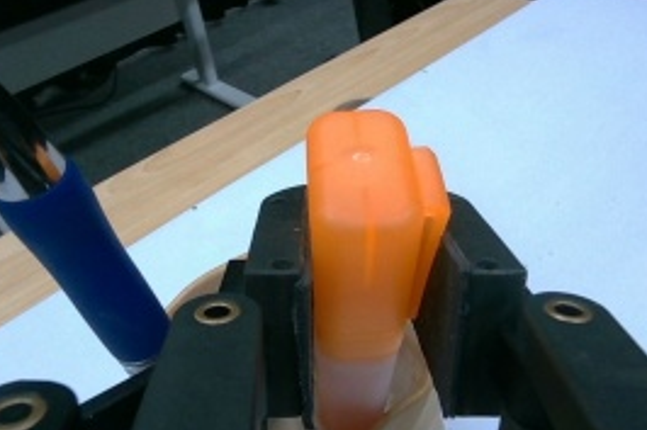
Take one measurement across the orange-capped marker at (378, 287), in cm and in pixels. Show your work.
Actual size ≈ 6.3 cm
Edge pixels: (378, 110), (378, 426)
Apparent size = 426 − 110 = 316 px
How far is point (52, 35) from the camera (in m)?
1.422
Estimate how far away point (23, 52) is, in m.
1.395
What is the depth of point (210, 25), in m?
2.173
